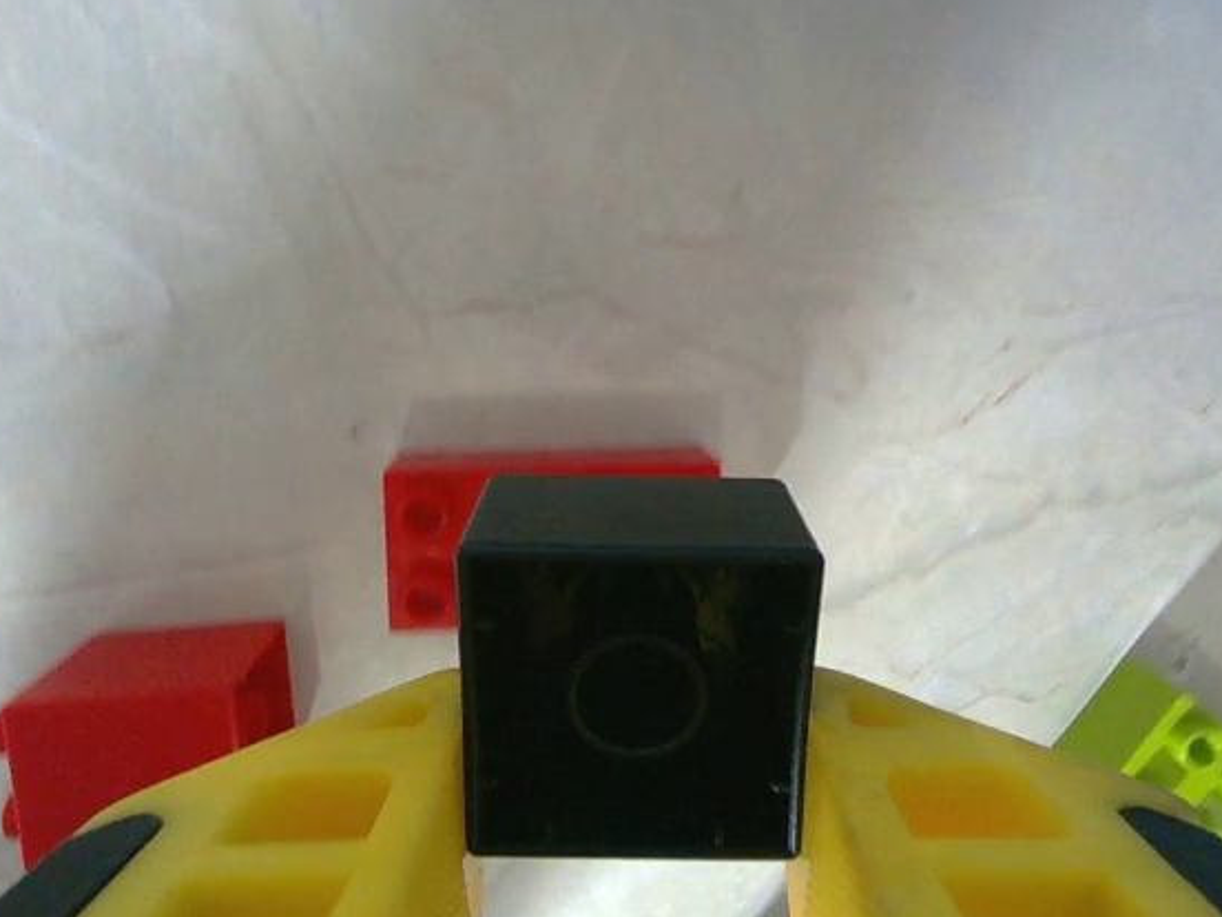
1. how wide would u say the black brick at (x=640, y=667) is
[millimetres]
31 millimeters.
